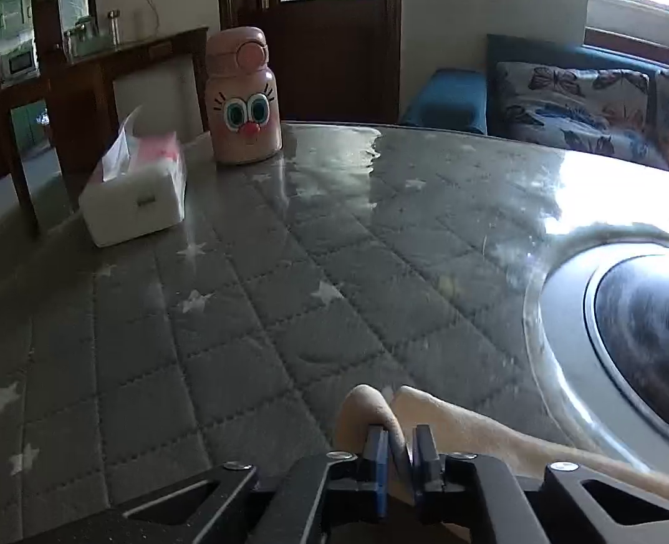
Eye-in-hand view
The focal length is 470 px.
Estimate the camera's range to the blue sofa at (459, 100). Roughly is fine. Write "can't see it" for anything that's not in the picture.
Approximately 121 centimetres.
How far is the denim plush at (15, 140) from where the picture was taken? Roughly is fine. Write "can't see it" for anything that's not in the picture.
can't see it
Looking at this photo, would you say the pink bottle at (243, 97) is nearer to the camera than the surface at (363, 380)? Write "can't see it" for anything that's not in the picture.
Nope.
